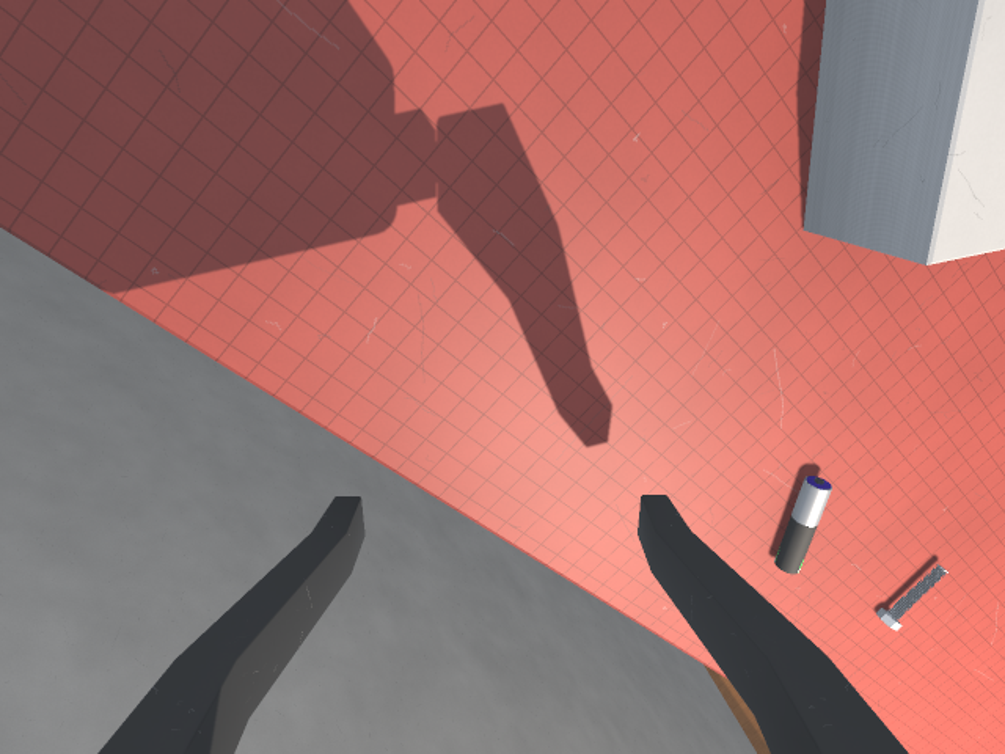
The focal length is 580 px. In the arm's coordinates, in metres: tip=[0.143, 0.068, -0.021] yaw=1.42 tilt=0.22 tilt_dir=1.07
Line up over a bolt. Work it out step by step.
Bolt: pixel (909, 599)
Going straight down, the gripper lands at: (490, 484)
Gap right in the picture: about 0.208 m
Gap up in the picture: about -0.095 m
Picture right, in the arm's axes = (cos(yaw), sin(yaw)) = (cos(1.42), sin(1.42)) = (0.150, 0.989)
Picture up, in the arm's axes = (-sin(yaw), cos(yaw)) = (-0.989, 0.150)
Move = gap right * picture right + gap up * picture up = 0.208 * (0.150, 0.989) + (-0.095) * (-0.989, 0.150) = (0.125, 0.191) m
Goal = tip + move = (0.143, 0.068) + (0.125, 0.191) = (0.268, 0.259) m
Distance to move = sqrt(0.125^2 + 0.191^2) = 0.228 m
Already lined up (within 0.02 m)? 0.228 >= 0.02, so no
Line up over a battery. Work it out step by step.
Battery: pixel (803, 523)
Going straight down, the gripper lands at: (490, 484)
Gap right in the picture: about 0.130 m
Gap up in the picture: about -0.033 m
Picture right, in the arm's axes = (cos(yaw), sin(yaw)) = (cos(1.42), sin(1.42)) = (0.150, 0.989)
Picture up, in the arm's axes = (-sin(yaw), cos(yaw)) = (-0.989, 0.150)
Move = gap right * picture right + gap up * picture up = 0.130 * (0.150, 0.989) + (-0.033) * (-0.989, 0.150) = (0.052, 0.124) m
Goal = tip + move = (0.143, 0.068) + (0.052, 0.124) = (0.195, 0.192) m
Distance to move = sqrt(0.052^2 + 0.124^2) = 0.134 m
Already lined up (within 0.02 m)? 0.134 >= 0.02, so no
